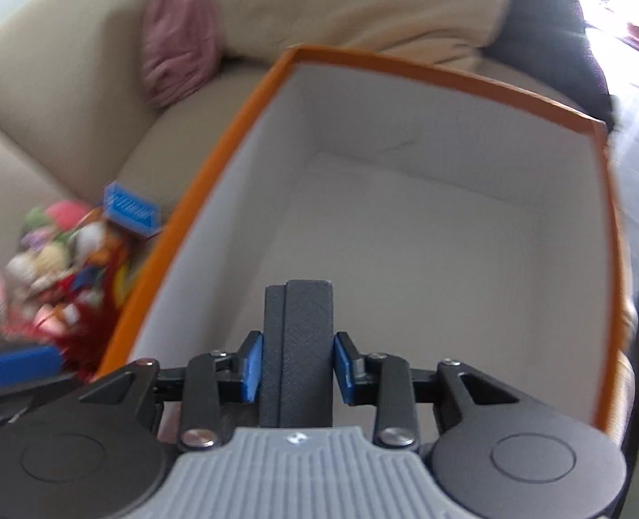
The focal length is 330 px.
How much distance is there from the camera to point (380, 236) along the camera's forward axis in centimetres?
25.7

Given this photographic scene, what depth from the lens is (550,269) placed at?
0.204m

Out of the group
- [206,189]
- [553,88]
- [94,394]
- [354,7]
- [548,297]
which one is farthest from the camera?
[553,88]

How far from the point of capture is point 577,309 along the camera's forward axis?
0.147m

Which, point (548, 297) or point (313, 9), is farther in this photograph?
point (313, 9)

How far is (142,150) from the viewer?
1.301ft

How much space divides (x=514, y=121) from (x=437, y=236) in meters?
0.108

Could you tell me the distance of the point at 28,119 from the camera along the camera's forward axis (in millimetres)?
267

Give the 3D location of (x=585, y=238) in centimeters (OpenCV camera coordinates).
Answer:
(16.0, -1.2, 15.4)

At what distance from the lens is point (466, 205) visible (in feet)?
0.846

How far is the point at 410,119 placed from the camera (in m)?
0.216

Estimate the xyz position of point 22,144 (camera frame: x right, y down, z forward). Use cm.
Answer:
(-35.9, -14.2, 27.1)

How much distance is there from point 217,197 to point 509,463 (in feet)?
0.570

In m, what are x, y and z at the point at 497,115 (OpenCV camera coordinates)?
(0.115, -0.091, 0.179)

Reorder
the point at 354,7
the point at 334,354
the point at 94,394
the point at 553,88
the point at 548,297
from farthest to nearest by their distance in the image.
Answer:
the point at 553,88 → the point at 354,7 → the point at 548,297 → the point at 334,354 → the point at 94,394

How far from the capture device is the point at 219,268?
0.200 metres

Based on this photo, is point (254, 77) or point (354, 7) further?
point (254, 77)

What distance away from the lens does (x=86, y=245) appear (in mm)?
231

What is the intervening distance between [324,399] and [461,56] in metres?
0.370

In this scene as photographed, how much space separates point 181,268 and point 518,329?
226 millimetres

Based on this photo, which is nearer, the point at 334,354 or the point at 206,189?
the point at 334,354

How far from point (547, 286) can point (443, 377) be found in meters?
0.179
